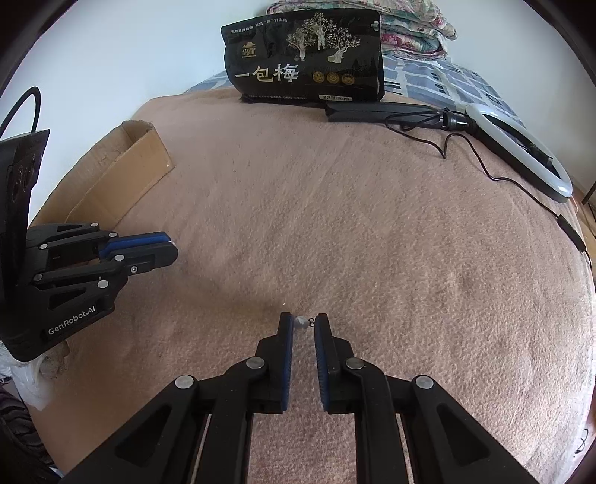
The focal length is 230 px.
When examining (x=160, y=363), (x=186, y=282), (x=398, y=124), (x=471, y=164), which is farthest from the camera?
(x=398, y=124)

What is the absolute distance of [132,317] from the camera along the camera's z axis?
0.14m

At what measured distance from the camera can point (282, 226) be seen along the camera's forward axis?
173 mm

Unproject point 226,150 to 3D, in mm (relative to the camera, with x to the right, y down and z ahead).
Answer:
(-86, -127, 238)

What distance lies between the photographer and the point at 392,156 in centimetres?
20.7

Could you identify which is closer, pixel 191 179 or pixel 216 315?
pixel 216 315

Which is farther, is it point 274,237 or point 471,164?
point 471,164

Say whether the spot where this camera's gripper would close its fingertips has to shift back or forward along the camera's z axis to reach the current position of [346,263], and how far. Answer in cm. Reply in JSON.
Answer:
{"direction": "forward", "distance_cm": 2.3}

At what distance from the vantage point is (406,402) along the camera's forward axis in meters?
0.06

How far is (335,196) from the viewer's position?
184 millimetres

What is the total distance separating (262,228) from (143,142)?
0.17 meters

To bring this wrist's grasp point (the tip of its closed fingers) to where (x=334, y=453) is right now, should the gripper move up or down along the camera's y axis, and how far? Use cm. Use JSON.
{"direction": "down", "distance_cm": 7.4}

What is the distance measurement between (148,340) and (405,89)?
569 mm

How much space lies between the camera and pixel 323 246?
16.1 centimetres

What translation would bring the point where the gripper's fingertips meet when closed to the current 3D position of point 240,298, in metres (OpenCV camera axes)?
(-0.040, -0.010, 0.018)

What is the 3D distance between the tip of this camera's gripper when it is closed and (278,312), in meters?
0.02

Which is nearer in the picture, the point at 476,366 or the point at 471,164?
the point at 476,366

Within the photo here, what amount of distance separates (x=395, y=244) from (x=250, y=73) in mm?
318

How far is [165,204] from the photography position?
0.668 ft

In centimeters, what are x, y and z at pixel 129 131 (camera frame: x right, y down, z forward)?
(-27.3, -20.3, 24.7)

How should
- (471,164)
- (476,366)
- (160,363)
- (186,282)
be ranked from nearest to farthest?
(476,366) < (160,363) < (186,282) < (471,164)

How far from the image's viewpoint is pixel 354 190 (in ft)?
0.61

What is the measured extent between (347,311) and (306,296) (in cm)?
2.7

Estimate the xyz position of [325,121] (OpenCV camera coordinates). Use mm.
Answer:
(32, -171, 250)

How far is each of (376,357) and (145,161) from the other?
0.28 metres

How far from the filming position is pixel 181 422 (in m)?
0.04

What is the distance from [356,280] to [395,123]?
0.23 meters
